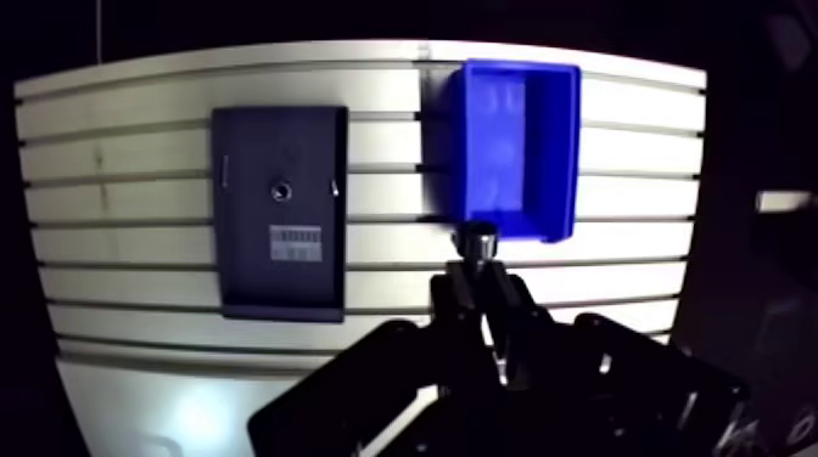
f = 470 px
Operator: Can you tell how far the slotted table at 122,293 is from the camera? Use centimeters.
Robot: 46.7 cm
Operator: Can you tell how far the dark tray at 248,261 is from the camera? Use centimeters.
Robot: 45.6 cm
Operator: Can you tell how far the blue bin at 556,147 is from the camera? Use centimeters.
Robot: 40.2 cm
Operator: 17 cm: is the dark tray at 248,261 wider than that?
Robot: nope
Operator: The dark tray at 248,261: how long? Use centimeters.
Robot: 20.8 cm
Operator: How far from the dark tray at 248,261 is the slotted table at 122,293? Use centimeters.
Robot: 16.8 cm
